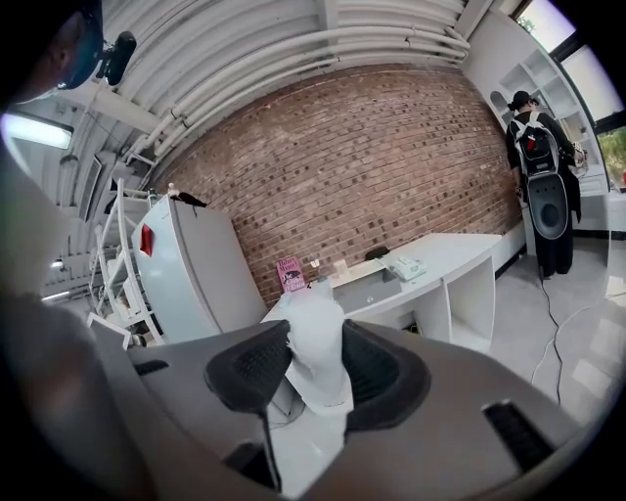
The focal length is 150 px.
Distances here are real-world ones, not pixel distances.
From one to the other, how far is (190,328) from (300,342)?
87.5 centimetres

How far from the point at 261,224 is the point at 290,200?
29.3cm

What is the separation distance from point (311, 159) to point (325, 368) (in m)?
1.22

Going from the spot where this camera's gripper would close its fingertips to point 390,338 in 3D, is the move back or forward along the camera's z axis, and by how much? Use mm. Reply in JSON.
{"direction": "back", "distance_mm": 37}

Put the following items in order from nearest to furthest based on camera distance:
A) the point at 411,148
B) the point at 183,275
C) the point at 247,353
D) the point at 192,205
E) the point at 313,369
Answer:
the point at 247,353 < the point at 313,369 < the point at 183,275 < the point at 192,205 < the point at 411,148

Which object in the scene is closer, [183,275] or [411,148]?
[183,275]

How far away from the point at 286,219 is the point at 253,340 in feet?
3.52

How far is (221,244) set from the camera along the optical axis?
2.854 feet

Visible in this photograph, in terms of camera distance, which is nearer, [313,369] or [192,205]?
[313,369]

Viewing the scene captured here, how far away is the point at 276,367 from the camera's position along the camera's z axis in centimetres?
8.3

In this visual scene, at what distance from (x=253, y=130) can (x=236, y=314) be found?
146.9 cm

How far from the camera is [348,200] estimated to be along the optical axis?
3.393 feet

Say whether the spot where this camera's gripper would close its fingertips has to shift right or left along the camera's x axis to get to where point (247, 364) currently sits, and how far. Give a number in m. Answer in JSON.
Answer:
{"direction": "left", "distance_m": 0.027}

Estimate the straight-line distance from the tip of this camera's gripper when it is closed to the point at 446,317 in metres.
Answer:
0.76

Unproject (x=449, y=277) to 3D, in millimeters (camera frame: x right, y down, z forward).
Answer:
(526, 112, 461)

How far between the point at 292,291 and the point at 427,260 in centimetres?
84.6

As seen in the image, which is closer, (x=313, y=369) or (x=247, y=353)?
(x=247, y=353)

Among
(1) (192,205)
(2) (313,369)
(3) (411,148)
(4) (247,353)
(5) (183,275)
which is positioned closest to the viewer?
(4) (247,353)

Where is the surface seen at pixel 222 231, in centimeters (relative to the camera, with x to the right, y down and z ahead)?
(-64.7, -12.1, 92.4)

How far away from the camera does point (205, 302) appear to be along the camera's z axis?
592 mm

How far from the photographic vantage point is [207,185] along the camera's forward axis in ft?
3.73

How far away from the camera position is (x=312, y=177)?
1.04 m

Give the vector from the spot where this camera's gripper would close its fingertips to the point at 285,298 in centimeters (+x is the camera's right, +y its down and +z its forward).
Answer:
(-17.4, 24.2, 73.1)

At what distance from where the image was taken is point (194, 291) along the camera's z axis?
0.55 meters

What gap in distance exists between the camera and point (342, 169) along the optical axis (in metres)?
1.02

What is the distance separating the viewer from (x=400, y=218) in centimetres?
100.6

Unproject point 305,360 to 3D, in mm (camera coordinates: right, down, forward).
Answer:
(-8, 84, 96)
